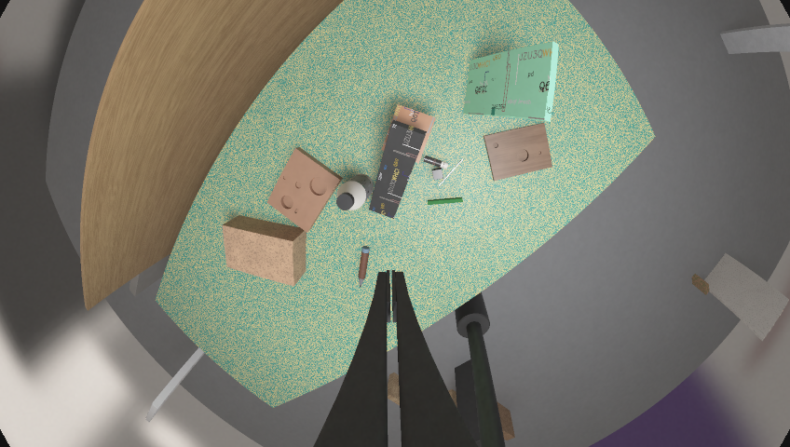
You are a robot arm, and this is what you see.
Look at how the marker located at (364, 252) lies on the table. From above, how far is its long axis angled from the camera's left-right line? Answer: about 80°
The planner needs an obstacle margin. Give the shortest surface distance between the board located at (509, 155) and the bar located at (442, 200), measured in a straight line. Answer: about 7.8 cm
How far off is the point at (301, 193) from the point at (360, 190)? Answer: about 17.7 cm
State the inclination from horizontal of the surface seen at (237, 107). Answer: about 90°
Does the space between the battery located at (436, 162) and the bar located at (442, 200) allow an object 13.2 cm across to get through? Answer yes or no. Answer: no
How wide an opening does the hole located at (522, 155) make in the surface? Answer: about 2.7 cm
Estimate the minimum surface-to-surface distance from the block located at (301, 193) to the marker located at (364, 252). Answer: about 12.6 cm
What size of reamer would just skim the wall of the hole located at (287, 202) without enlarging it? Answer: about 3.3 cm
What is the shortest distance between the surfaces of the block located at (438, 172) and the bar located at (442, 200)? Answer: about 4.6 cm
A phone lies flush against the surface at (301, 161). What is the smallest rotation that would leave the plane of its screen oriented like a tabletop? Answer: about 0°
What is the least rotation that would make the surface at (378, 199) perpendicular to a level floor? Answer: about 59°
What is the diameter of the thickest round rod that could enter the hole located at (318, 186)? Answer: about 4.2 cm
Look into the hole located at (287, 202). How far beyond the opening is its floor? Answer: about 1.2 cm
